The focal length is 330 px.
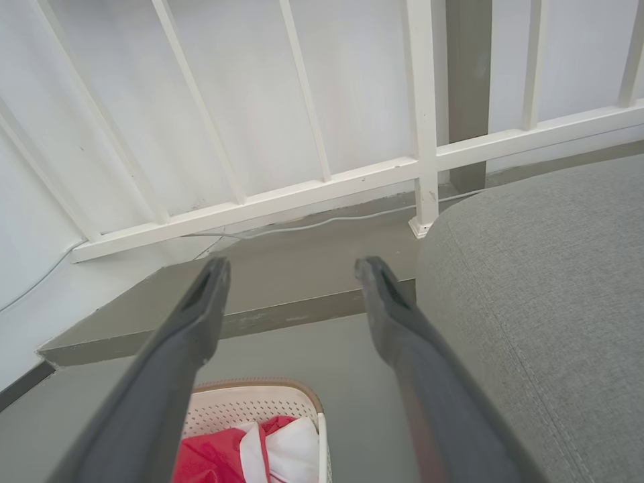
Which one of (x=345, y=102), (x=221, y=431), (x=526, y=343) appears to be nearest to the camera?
(x=526, y=343)

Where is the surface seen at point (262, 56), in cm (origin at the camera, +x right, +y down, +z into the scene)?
(-12.5, -39.4, 68.2)

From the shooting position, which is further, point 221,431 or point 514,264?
point 221,431

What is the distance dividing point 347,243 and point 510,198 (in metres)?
0.476

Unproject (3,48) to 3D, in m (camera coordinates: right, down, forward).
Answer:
(-0.635, -0.389, 0.563)

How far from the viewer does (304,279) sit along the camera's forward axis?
770mm

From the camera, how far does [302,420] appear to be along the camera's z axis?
1.711ft

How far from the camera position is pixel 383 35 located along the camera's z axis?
0.698 m

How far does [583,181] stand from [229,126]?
0.661 meters

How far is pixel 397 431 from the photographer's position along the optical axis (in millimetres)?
529

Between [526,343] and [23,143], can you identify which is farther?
[23,143]

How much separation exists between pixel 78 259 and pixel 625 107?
4.117 ft

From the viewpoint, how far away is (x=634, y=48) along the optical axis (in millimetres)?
630

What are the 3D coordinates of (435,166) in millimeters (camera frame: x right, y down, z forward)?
(236, -156, 714)

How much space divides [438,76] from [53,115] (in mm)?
929

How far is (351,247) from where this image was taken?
827mm

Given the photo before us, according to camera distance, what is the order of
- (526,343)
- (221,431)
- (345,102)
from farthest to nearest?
(345,102), (221,431), (526,343)

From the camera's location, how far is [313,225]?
877mm

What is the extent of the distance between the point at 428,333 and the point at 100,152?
3.020 feet

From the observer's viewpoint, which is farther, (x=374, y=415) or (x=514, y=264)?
(x=374, y=415)

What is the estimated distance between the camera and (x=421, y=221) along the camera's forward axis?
79.2 centimetres

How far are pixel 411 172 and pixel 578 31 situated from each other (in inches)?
15.96

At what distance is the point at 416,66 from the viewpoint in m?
0.603
